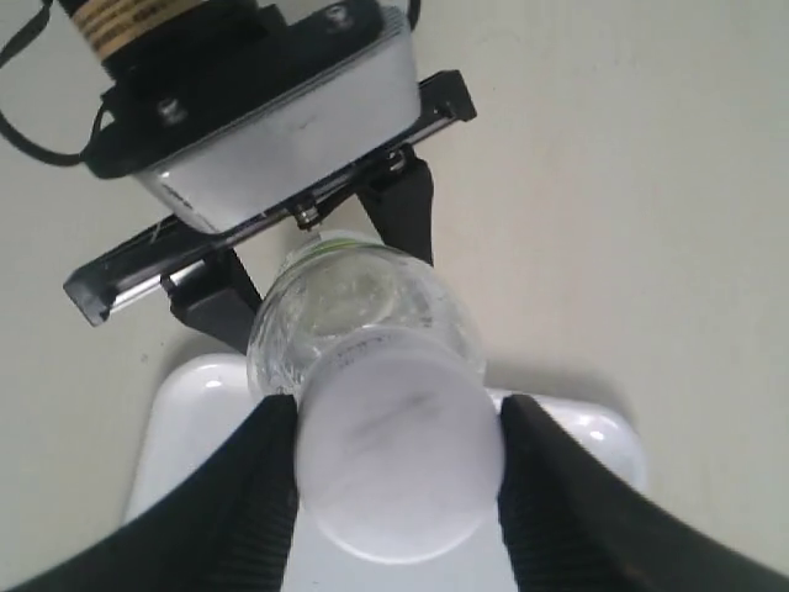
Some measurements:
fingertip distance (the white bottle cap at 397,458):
2 centimetres
